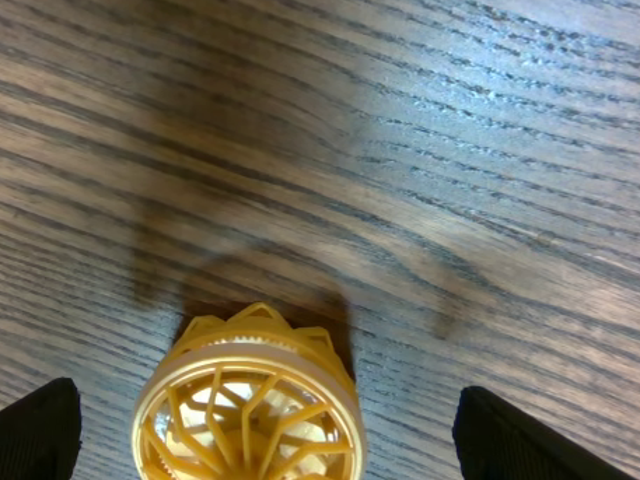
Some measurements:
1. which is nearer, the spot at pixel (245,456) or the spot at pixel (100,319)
the spot at pixel (245,456)
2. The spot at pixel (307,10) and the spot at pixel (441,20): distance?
0.026m
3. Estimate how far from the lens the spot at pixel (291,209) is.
0.103m
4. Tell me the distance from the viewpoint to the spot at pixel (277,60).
0.093m
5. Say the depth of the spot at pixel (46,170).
0.100m
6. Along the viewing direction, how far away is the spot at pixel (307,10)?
0.091m
